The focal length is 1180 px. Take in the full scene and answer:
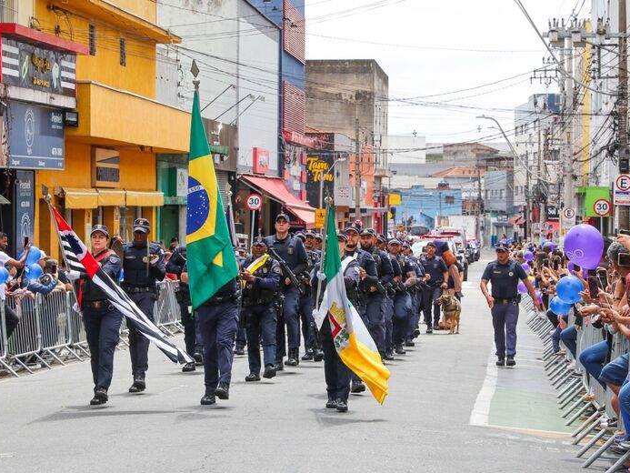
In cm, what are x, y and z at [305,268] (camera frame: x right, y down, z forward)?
(-14, 44, 1605)

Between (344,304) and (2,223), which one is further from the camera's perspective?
(2,223)

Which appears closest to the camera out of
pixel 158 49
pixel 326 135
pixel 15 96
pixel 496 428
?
pixel 496 428

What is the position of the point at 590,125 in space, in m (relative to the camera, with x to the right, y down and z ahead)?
(14.63, -5.87, 62.85)

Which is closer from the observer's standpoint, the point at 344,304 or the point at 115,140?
the point at 344,304

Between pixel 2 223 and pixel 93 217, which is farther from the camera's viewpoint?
pixel 93 217

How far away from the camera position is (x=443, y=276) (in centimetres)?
2547

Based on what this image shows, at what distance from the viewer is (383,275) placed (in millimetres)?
17655

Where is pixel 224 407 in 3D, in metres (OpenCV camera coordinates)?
(-0.91, 1.70, 11.77)

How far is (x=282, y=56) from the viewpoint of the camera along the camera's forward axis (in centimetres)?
5461

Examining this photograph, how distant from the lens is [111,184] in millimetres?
31745

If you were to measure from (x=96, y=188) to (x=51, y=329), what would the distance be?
44.0 ft

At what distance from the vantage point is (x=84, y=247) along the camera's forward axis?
12.1 metres

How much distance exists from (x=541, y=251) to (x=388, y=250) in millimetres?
7148

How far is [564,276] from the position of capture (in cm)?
1458

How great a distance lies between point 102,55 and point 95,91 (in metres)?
4.23

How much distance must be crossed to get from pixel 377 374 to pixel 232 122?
1366 inches

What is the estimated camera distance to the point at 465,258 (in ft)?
181

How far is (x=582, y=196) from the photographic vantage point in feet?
203

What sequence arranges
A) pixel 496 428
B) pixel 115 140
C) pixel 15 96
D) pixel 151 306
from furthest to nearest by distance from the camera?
pixel 115 140 > pixel 15 96 > pixel 151 306 > pixel 496 428

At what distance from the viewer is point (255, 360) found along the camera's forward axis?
14492 millimetres

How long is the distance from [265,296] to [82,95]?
14085 millimetres

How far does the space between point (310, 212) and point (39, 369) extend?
125 ft
